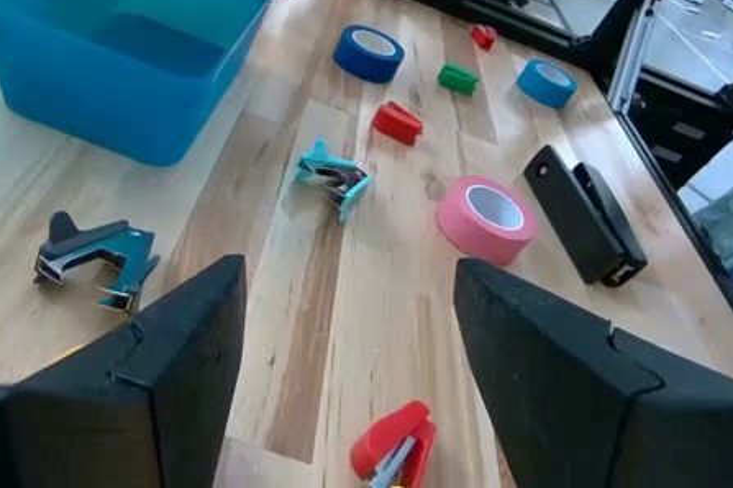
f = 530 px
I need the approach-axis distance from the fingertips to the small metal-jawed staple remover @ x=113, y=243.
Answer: Approximately 12.5 cm.
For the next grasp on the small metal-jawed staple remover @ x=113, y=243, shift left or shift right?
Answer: Left.
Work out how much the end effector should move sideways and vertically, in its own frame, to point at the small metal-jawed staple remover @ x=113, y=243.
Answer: Left by 9.8 cm, down by 4.7 cm.
